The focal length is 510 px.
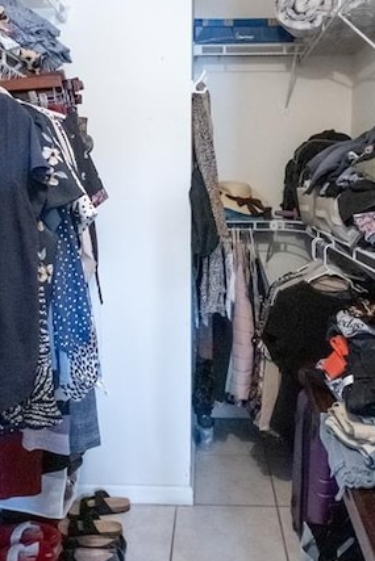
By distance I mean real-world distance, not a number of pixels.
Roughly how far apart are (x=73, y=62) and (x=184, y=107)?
48 cm

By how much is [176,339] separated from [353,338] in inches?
31.5

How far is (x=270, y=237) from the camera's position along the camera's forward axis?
276 centimetres

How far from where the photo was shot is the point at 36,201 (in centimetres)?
105

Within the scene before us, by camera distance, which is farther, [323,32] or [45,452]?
[323,32]

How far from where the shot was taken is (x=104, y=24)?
6.34ft

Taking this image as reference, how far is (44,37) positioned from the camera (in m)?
1.57

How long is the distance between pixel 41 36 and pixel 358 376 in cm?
140

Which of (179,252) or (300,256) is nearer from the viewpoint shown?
(179,252)

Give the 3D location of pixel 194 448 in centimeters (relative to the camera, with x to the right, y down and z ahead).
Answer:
(3, 82, 258)

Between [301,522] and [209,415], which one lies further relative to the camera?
[209,415]

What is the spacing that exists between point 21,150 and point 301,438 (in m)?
1.39

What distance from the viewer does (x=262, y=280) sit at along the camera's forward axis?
8.05 ft

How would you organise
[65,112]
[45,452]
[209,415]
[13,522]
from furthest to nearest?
[209,415], [13,522], [45,452], [65,112]

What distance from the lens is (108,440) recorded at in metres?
2.22

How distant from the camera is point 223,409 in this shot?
290 cm

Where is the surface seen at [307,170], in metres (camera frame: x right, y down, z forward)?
(0.51, -0.48, 2.10)

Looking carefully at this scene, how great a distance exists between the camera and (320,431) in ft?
5.02

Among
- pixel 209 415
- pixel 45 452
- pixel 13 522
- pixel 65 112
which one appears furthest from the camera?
pixel 209 415

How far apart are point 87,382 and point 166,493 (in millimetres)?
1128

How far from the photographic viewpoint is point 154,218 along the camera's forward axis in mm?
2057

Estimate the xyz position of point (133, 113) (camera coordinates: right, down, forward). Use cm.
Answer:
(-22, -68, 199)

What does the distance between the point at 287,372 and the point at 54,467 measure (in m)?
0.95
